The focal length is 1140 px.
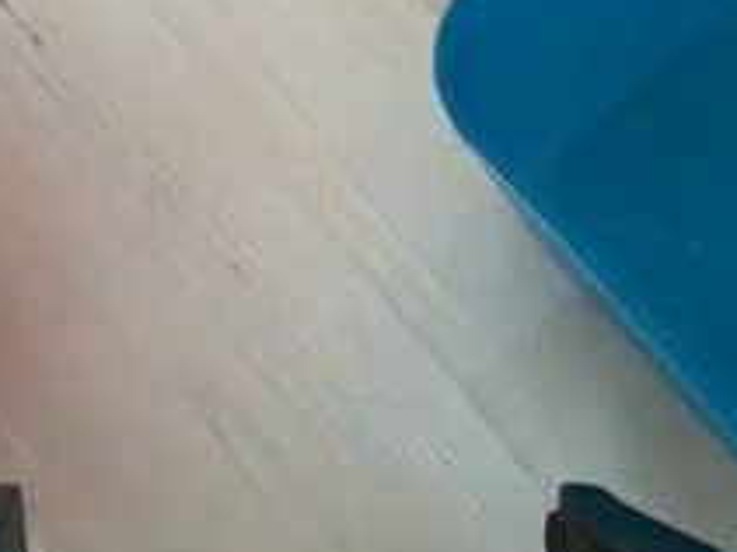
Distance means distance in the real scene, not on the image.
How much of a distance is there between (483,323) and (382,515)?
0.044 m

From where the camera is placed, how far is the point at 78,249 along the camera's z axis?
25.9cm

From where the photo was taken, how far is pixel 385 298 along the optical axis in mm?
243

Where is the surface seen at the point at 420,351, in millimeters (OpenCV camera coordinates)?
(10, 16, 239)

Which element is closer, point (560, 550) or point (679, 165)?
point (560, 550)

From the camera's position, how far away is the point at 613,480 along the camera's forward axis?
0.226 metres

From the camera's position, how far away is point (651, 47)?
0.762 feet

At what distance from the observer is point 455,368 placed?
0.777 feet

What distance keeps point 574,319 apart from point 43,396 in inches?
4.63

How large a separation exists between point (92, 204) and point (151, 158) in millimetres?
18

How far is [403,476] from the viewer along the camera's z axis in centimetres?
23.3

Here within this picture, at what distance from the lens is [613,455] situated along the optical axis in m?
0.227

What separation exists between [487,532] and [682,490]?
3.7cm

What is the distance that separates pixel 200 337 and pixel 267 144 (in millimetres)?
46

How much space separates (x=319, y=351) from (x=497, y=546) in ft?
0.178

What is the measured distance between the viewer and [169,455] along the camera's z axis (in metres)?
0.243

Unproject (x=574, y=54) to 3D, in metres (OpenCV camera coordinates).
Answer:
(0.036, -0.040, 0.215)

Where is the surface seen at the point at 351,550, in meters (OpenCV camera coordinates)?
(-0.004, 0.056, 0.231)

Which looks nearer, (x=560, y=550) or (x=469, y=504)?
(x=560, y=550)

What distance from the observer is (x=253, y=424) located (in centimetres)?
24.2
